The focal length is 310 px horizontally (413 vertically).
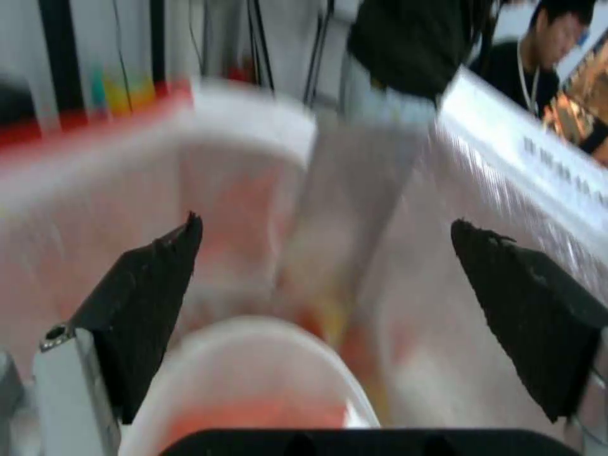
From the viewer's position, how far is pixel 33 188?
148 millimetres

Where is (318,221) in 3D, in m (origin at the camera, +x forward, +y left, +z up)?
(0.293, -0.011, 0.005)

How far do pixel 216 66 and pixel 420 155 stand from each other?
6.634 feet

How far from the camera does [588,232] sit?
20.1cm

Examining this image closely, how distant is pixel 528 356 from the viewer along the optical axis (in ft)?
0.290

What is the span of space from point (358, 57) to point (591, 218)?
0.857 meters

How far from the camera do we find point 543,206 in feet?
0.712

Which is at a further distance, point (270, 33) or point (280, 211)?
point (270, 33)

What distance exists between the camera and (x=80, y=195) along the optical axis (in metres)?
0.169

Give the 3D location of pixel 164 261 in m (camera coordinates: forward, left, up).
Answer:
(0.093, 0.043, -0.008)

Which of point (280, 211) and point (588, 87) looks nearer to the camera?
point (280, 211)

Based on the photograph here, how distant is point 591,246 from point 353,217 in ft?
0.564

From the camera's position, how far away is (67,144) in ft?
0.536

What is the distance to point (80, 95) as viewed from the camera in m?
0.751

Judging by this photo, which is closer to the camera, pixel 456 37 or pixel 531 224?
pixel 531 224

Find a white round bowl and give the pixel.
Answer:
(254, 380)

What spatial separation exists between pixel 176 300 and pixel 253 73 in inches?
105.94

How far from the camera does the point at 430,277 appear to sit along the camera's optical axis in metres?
0.287
